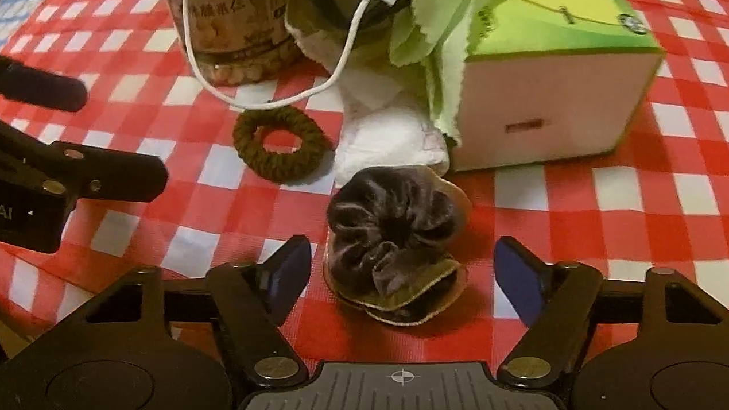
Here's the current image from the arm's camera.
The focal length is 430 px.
Q: Report the depth value at the cardboard box located at (x=561, y=72). Measure in cm. Digits only.
A: 16.3
Q: Is the width of the dark velvet scrunchie above 2.5 cm? Answer yes or no.
A: yes
Q: What's the range from the camera to the light green cloth located at (x=436, y=33)? Measure in cm. Digits only.
A: 15.8
